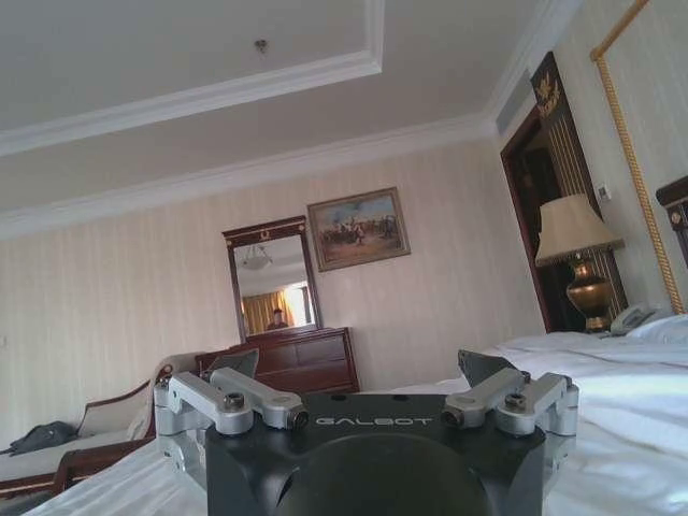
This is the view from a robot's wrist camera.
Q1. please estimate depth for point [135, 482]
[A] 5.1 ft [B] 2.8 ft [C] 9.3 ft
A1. [B]

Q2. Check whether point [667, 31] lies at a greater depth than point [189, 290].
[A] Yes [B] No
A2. [B]

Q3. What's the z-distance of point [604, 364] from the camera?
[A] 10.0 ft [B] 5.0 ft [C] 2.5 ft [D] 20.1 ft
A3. [C]

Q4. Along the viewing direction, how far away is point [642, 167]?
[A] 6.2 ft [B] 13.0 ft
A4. [A]

